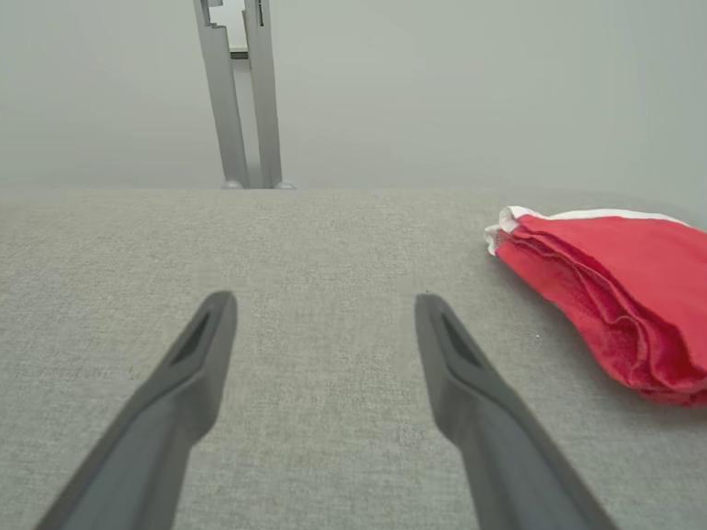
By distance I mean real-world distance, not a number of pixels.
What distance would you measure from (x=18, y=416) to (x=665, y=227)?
1.286ft

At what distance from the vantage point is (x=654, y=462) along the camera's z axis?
20.3cm

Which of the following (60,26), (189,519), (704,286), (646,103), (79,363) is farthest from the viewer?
(646,103)

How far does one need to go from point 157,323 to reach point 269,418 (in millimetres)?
95

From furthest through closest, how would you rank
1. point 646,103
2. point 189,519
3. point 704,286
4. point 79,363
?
point 646,103 > point 704,286 > point 79,363 > point 189,519

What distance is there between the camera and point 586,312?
23.5 cm

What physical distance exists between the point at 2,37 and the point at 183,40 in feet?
0.881

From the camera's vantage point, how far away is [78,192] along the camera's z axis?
0.417 meters

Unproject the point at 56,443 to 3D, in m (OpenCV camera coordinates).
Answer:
(-0.135, 0.082, 0.189)

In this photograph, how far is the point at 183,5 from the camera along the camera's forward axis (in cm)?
58.1

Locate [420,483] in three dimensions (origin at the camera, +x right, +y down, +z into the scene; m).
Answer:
(0.027, 0.090, 0.187)

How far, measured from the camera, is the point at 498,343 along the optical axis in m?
0.254

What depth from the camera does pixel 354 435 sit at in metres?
0.203

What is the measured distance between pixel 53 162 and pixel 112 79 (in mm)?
190

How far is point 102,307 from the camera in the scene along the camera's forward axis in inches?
10.27

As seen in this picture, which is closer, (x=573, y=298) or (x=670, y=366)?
(x=670, y=366)

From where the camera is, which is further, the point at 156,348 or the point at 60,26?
the point at 60,26

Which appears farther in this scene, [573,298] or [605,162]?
[605,162]

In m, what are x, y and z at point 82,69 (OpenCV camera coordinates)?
(-0.398, -0.289, 0.619)

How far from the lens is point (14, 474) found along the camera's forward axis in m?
0.177

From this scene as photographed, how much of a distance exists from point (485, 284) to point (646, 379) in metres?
0.107

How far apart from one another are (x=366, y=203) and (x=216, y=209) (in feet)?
0.429

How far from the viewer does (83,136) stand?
26.64 inches
